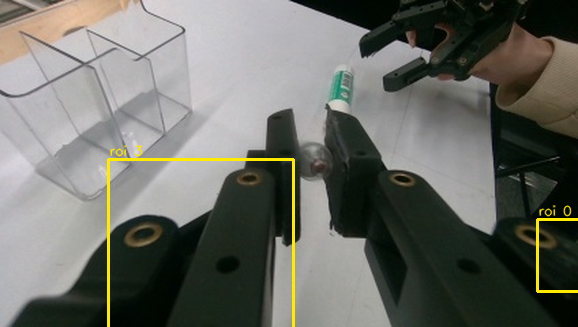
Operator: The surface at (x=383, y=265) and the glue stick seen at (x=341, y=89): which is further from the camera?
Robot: the glue stick seen at (x=341, y=89)
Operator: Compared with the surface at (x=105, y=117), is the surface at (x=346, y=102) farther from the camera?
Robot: yes
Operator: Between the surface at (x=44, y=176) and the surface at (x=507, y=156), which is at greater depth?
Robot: the surface at (x=507, y=156)
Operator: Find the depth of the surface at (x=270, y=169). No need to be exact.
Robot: approximately 9 centimetres
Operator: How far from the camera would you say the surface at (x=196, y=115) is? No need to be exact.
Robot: approximately 30 centimetres
